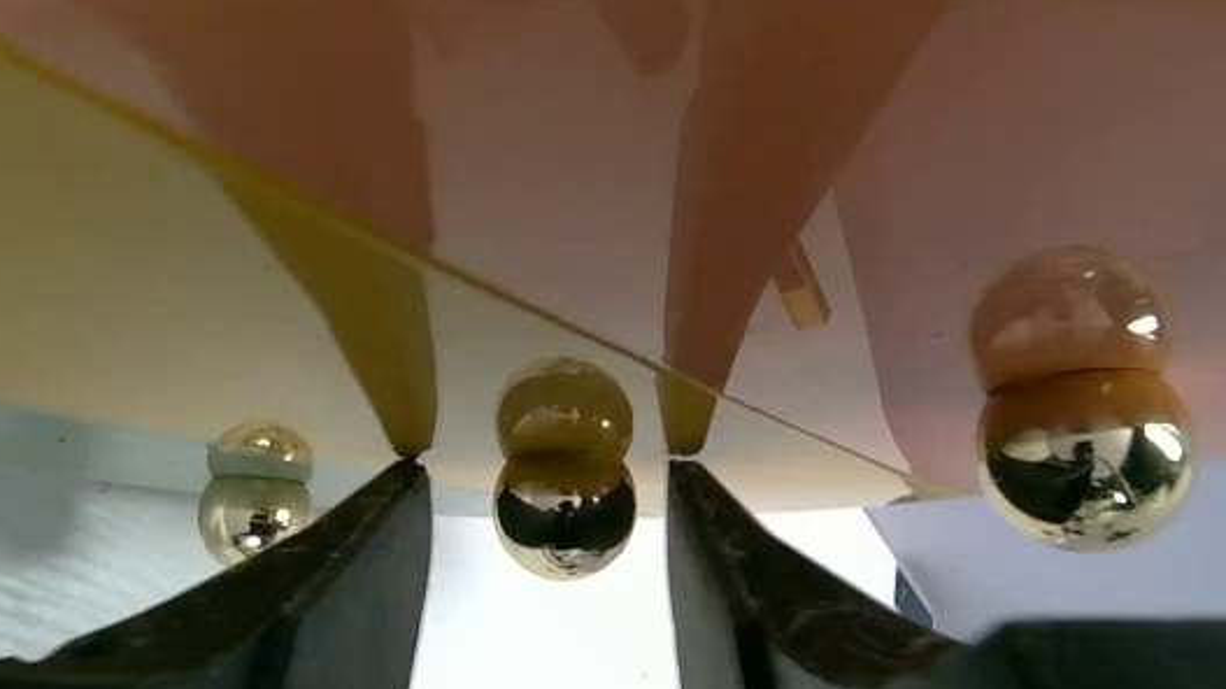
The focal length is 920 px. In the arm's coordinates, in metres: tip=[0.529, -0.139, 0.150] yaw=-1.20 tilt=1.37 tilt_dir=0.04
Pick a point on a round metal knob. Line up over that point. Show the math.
Round metal knob: pixel (561, 506)
Going straight down, the gripper lands at: (545, 479)
Offset right in the image ≈ -0.004 m
Offset up in the image ≈ -0.006 m
Image right, in the arm's axes = (cos(yaw), sin(yaw)) = (cos(-1.20), sin(-1.20)) = (0.362, -0.932)
Image up, in the arm's axes = (-sin(yaw), cos(yaw)) = (0.932, 0.362)
Move = offset right × image right + offset up × image up = -0.004 × (0.362, -0.932) + (-0.006) × (0.932, 0.362) = (-0.007, 0.002) m
New position = tip + move = (0.529, -0.139) + (-0.007, 0.002) = (0.522, -0.137) m
Length of the move = √((-0.007)² + 0.002²) = 0.007 m
Lined up already (within 0.02 m)? 0.007 < 0.02, so yes
